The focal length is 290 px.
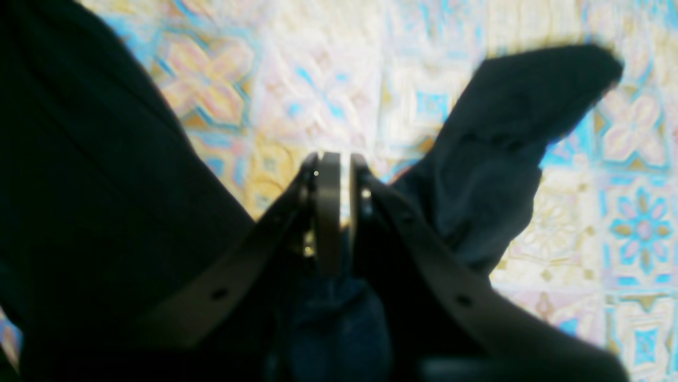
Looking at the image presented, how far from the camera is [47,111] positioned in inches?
8.12

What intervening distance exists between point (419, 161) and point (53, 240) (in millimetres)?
242

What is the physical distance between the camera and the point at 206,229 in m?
0.198

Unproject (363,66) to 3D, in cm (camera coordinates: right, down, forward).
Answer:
(2.0, -10.1, 23.3)

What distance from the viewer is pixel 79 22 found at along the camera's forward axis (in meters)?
0.219

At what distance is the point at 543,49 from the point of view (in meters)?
0.253

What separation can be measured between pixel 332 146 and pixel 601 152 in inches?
8.74

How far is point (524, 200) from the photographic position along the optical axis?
0.217 metres

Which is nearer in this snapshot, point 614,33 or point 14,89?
point 14,89

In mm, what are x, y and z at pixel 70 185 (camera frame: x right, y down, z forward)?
(-169, -4, 181)

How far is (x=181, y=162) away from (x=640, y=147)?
368 mm

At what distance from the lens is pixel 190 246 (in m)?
0.191

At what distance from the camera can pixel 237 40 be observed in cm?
22.8

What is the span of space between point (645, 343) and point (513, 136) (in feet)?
0.592

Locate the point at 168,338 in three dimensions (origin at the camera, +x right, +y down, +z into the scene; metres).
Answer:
(-0.028, 0.024, 0.047)

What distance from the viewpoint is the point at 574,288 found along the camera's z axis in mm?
212

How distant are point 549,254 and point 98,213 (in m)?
0.310

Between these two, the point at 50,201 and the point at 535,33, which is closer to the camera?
the point at 50,201

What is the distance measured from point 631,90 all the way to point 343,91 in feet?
0.844

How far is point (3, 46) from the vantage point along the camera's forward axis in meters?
0.212

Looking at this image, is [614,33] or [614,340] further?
[614,33]
